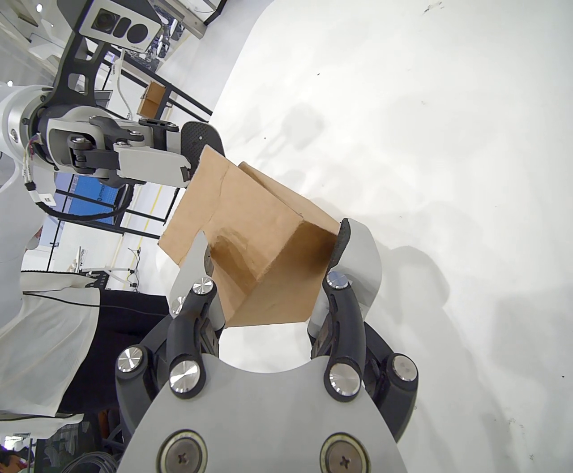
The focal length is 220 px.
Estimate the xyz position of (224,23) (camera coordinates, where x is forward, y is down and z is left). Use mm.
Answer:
(2586, -2602, 636)

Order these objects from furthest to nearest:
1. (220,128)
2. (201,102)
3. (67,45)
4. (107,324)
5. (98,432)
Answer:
1. (201,102)
2. (98,432)
3. (107,324)
4. (220,128)
5. (67,45)

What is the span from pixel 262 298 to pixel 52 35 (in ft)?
19.808

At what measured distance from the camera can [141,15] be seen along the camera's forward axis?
0.148 m

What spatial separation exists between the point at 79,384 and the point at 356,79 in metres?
0.823

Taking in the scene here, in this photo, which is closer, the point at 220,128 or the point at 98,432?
the point at 220,128

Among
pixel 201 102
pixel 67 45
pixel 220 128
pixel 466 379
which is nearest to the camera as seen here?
pixel 466 379

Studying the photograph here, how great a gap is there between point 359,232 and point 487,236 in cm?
7.4

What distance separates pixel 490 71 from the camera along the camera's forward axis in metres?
0.120

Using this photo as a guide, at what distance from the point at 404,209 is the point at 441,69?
0.108m

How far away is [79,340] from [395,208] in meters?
0.739

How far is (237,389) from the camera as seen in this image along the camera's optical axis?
0.056m

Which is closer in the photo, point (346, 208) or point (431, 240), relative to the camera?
point (431, 240)

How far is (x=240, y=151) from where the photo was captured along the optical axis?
1.087 feet

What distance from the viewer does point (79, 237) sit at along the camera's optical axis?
2605 mm

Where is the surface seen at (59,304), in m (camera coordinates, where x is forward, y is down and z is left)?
(0.523, 0.192, 0.547)

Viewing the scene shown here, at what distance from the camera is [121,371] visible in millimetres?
66

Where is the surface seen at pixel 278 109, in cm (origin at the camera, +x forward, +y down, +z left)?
(28.4, -16.0, -0.4)

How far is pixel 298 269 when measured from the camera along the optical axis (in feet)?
0.378

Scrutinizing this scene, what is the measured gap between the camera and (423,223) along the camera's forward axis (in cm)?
13.2

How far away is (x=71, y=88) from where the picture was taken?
17.6 cm

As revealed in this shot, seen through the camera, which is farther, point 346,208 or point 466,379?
point 346,208

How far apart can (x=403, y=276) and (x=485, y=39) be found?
0.559 feet
